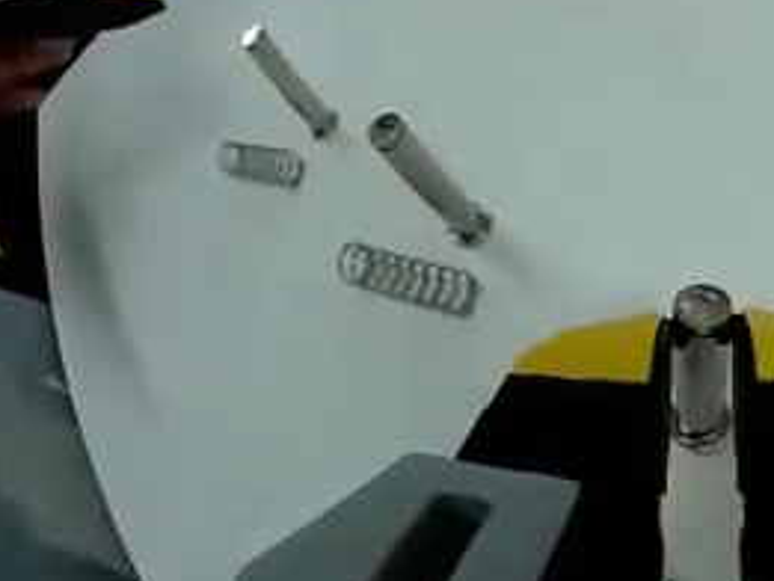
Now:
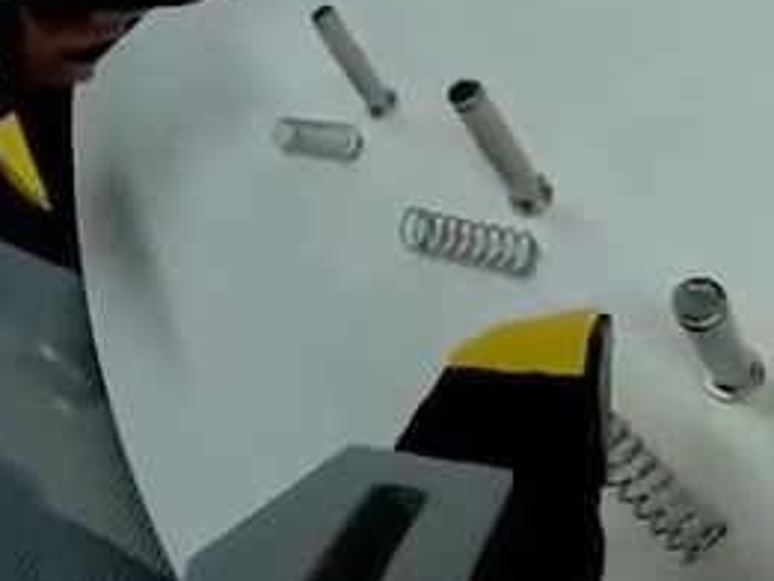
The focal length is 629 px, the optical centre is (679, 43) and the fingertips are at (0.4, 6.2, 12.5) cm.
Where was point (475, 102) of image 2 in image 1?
[397, 137]
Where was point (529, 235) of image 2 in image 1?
[467, 272]
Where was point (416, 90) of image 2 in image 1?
[358, 109]
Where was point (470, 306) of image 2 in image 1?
[418, 344]
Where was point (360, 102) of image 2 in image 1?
[302, 123]
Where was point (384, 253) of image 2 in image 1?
[327, 287]
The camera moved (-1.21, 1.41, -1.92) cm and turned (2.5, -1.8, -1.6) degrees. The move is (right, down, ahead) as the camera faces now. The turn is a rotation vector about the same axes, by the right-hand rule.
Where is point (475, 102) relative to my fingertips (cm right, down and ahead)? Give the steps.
In image 1: (397, 137)
Lens distortion: too large to triangulate
Estimated depth ≈ 18.2 cm
Right of the camera ≈ -6.1 cm
Down from the camera ≈ 1.8 cm
From the fingertips = (right, down, depth) - fingertips = (-6.1, 1.8, 18.2) - (0.4, 6.2, 12.5) = (-6.5, -4.4, 5.7) cm
Would closing now pinch that exact spot? no
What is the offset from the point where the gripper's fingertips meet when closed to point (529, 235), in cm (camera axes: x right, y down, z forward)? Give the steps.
In image 1: (467, 272)
Lens distortion: too large to triangulate
Estimated depth ≈ 20.0 cm
Right of the camera ≈ -5.1 cm
Down from the camera ≈ 6.5 cm
From the fingertips = (right, down, depth) - fingertips = (-5.1, 6.5, 20.0) - (0.4, 6.2, 12.5) = (-5.5, 0.3, 7.5) cm
Would closing now pinch that exact spot? no
